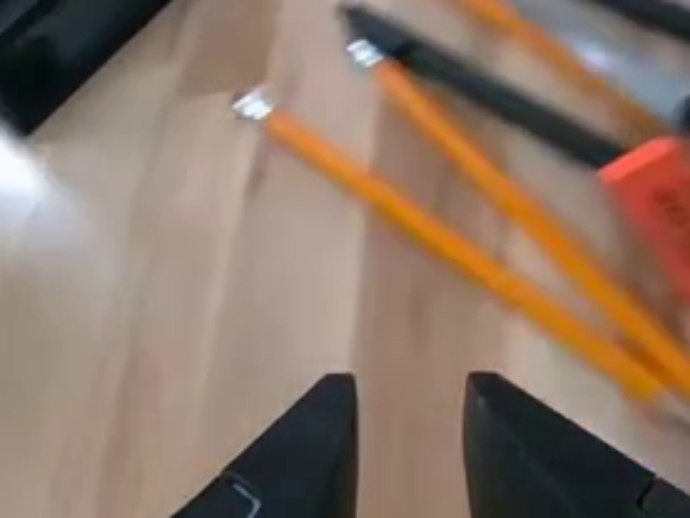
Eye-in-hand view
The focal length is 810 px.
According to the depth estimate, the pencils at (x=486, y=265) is 0.22 m from the camera.
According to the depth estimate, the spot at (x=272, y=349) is 0.24 m from the camera.
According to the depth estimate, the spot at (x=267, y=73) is 0.30 m from the camera.
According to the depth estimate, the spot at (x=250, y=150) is 0.28 m from the camera.
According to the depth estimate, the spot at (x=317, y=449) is 0.08 m from the camera.
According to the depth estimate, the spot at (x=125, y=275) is 0.27 m from the camera.
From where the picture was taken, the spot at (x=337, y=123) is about 0.28 m away.
